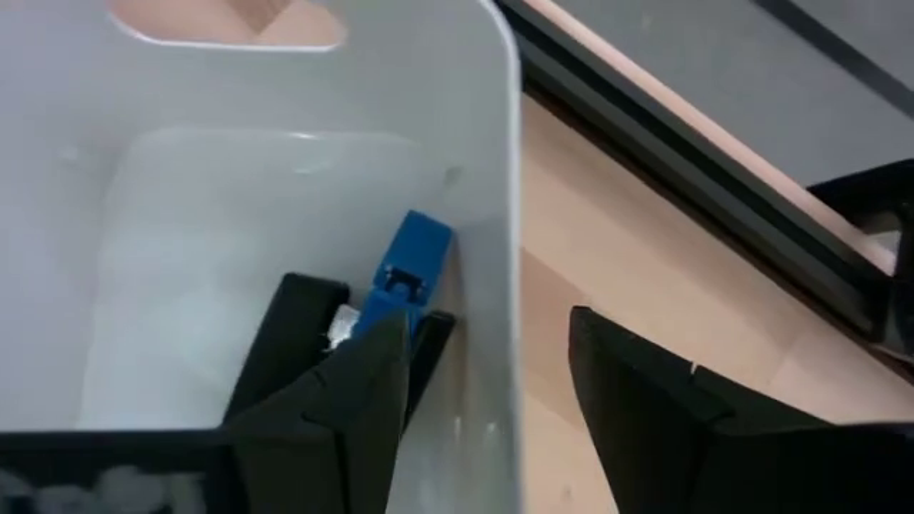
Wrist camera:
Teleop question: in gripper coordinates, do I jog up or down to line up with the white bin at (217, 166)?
up
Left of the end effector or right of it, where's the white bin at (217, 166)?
left
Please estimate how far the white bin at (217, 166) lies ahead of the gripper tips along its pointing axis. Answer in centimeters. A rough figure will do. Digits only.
7
